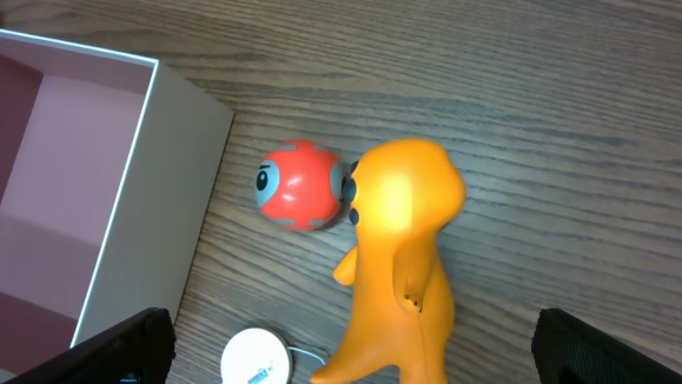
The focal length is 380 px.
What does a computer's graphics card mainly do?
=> It renders images for the display.
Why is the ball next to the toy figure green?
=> The ball isn't green; it is mainly red, with blue and grey markings.
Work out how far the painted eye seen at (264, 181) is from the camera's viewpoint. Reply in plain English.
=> The distance between the camera and the painted eye seen at (264, 181) comes out to 23.1cm.
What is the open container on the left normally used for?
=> It is normally used for holding or storing things.
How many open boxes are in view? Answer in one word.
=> One
